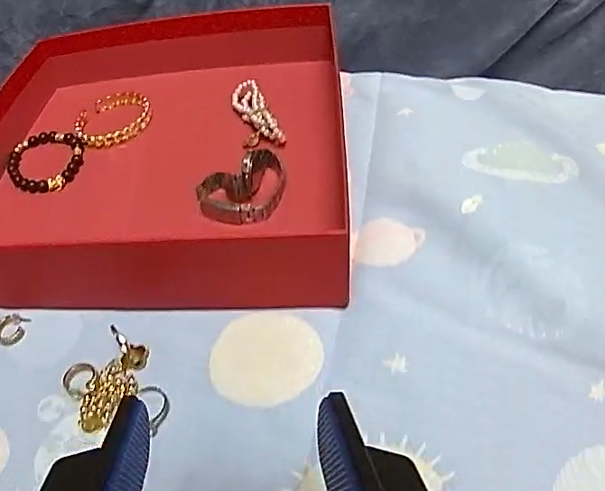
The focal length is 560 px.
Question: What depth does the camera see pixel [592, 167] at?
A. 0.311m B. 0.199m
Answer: A.

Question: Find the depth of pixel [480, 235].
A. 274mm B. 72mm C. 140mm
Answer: A.

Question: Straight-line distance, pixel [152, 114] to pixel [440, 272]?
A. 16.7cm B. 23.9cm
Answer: B.

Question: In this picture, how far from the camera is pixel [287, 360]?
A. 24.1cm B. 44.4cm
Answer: A.

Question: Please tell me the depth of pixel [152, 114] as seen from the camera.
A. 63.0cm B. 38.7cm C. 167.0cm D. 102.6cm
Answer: B.

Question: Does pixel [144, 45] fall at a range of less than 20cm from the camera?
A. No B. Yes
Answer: A.

